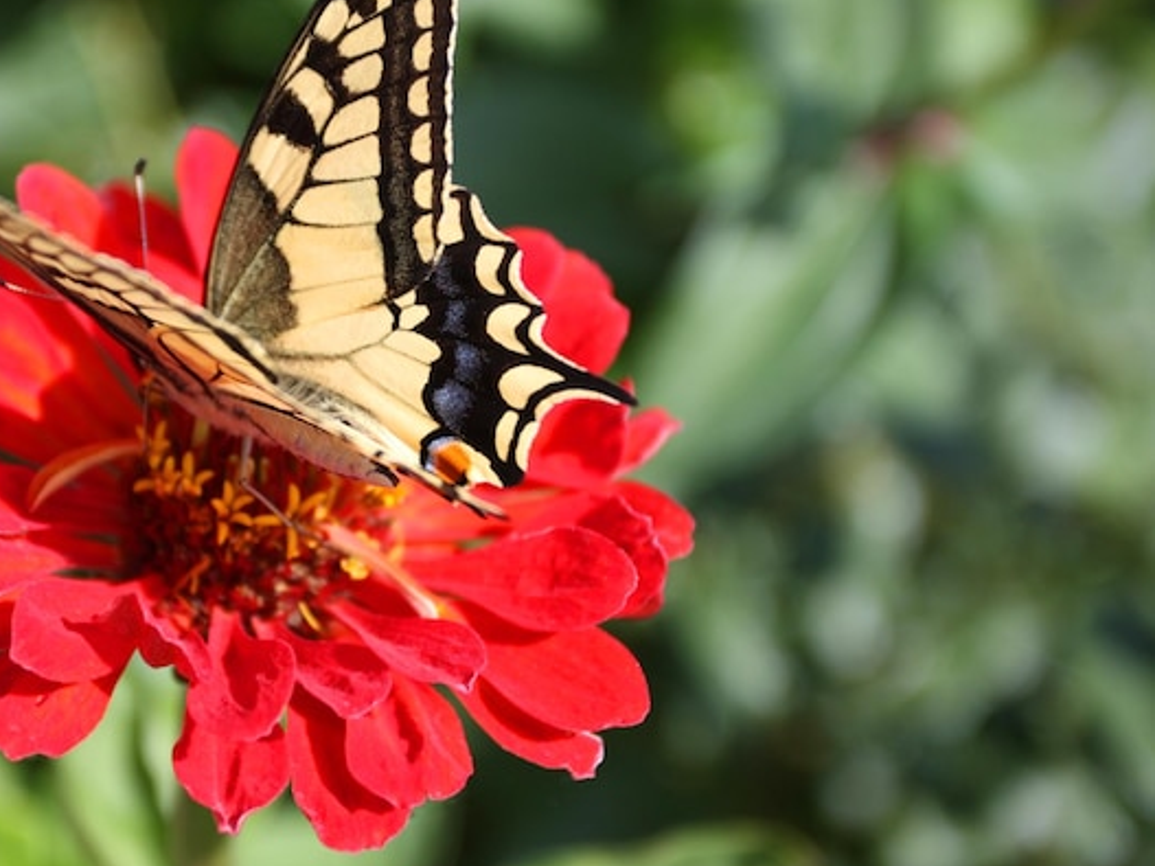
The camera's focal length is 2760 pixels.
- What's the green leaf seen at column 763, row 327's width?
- 22mm
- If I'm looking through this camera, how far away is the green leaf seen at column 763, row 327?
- 317mm
